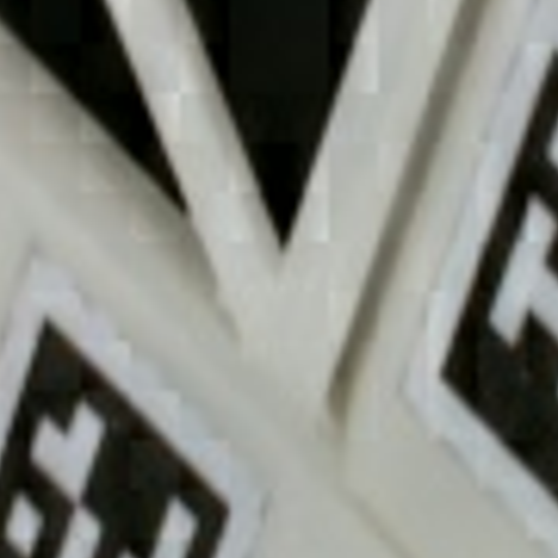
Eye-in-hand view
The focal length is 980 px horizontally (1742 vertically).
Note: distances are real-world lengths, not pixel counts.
[request] What's the length of the vector from point (381, 542) to point (356, 3)?
[reply] 0.102m.
[request] What's the length of the vector from point (127, 269) to point (313, 430)?
[reply] 0.020m.
[request] What's the length of the vector from point (337, 337) to point (517, 313)?
[reply] 0.018m.
[request] Could you figure out which of point (356, 3) and point (337, 337) is farther away?
[reply] Point (356, 3).
[request] Camera distance of point (381, 542)?
[reply] 0.091m.
[request] For point (127, 269) and point (356, 21), which is farther from the camera?
[reply] Point (356, 21).
[request] Checking: how far is point (517, 313) from my camera right now?
[reply] 0.088m.
